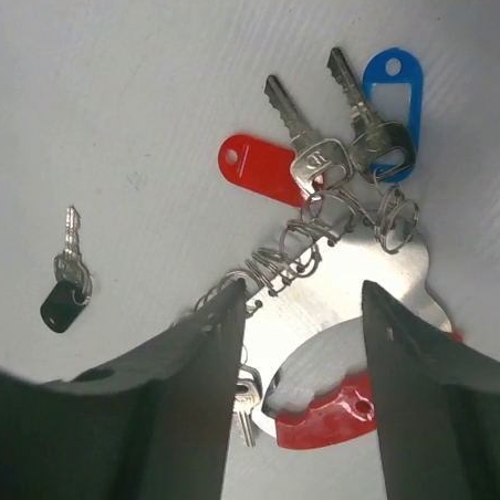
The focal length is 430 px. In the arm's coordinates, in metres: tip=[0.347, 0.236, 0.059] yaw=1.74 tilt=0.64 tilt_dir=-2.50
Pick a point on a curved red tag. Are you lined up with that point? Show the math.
Curved red tag: at (322, 417)
Going straight down, the gripper lands at: (337, 248)
Gap right in the picture ≈ -0.006 m
Gap up in the picture ≈ -0.092 m
Picture right, in the arm's axes = (cos(yaw), sin(yaw)) = (cos(1.74), sin(1.74)) = (-0.168, 0.986)
Picture up, in the arm's axes = (-sin(yaw), cos(yaw)) = (-0.986, -0.168)
Move = gap right × picture right + gap up × picture up = -0.006 × (-0.168, 0.986) + (-0.092) × (-0.986, -0.168) = (0.092, 0.010) m
Target = tip + move = (0.347, 0.236) + (0.092, 0.010) = (0.439, 0.246) m
Distance to move = √(0.092² + 0.010²) = 0.093 m
Lined up (within 0.02 m)? 0.093 ≥ 0.02, so no
